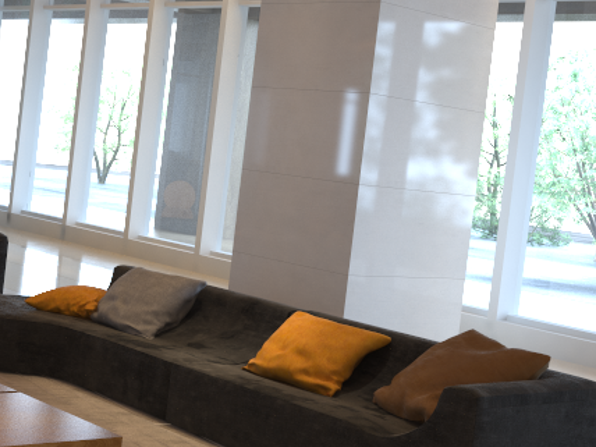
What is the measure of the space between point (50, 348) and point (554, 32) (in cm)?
564

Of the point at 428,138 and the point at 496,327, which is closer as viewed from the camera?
the point at 428,138

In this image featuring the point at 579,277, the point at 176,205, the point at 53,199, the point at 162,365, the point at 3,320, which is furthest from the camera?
the point at 53,199

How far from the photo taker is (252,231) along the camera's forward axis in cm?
920

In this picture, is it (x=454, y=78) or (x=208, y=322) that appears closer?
(x=208, y=322)

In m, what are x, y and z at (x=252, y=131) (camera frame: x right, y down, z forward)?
(-0.34, -0.69, 9.25)

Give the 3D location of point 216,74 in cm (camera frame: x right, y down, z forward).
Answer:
(-89, -164, 1350)

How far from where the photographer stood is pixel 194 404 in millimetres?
5858

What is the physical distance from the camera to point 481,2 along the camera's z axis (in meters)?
9.05

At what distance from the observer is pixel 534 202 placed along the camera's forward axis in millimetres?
10597

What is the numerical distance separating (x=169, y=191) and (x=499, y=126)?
15.8ft

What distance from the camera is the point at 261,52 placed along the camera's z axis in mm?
9227

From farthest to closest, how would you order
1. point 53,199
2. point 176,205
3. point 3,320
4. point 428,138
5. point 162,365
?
point 53,199, point 176,205, point 428,138, point 3,320, point 162,365

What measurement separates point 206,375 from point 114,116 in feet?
32.4

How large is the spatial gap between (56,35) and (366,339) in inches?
453

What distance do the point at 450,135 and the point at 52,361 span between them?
3578 mm

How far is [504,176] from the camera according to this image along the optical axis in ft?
34.6

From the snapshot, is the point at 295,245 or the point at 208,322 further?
the point at 295,245

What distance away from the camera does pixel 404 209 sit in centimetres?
875

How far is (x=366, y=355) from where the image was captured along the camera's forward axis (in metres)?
6.03

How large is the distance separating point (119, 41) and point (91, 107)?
0.95 m

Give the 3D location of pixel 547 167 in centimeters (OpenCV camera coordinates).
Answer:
(212, -47, 1050)

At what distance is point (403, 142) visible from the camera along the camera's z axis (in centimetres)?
866
